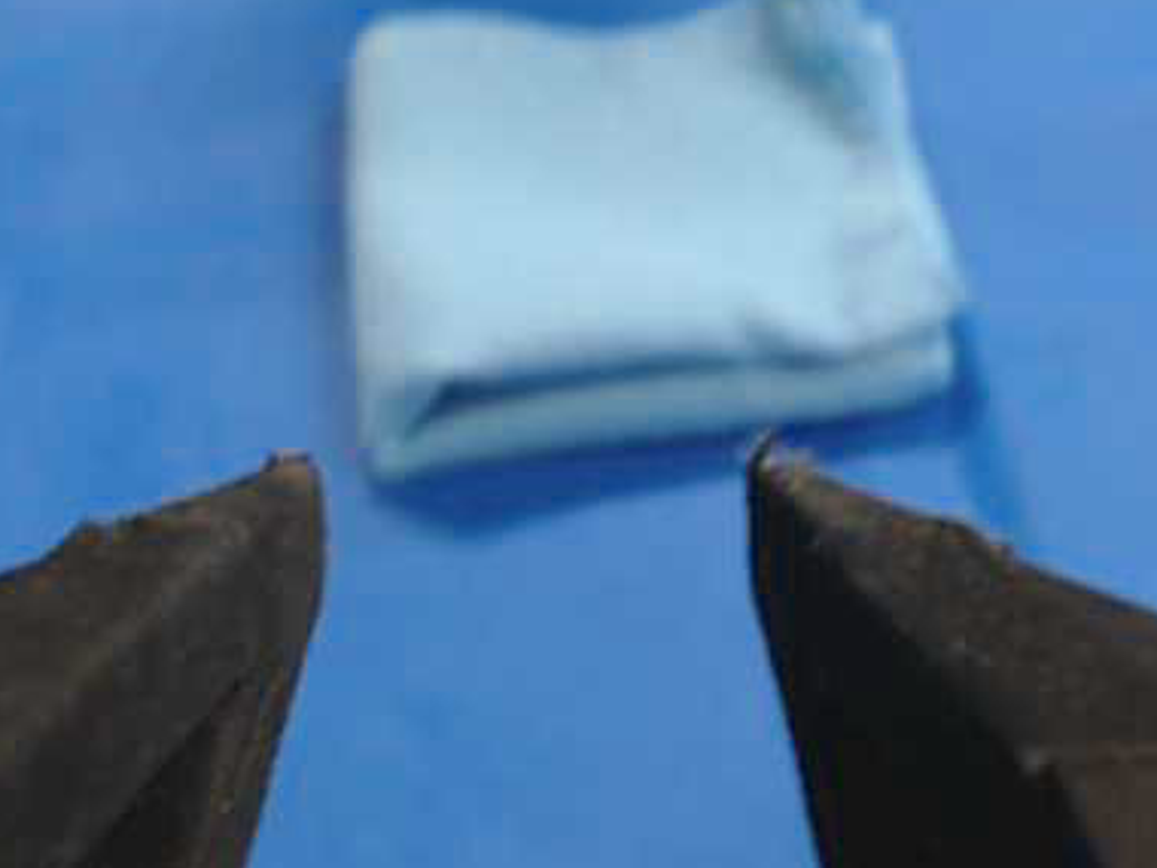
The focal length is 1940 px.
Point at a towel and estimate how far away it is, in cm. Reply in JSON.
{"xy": [643, 232], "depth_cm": 46.6}
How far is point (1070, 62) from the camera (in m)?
0.524
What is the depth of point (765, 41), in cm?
51.9
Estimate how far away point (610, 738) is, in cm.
39.7
